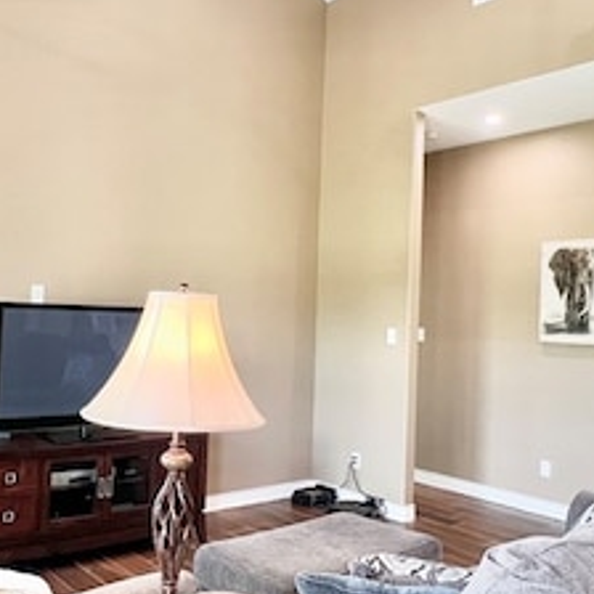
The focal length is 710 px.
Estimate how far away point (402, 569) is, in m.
1.768
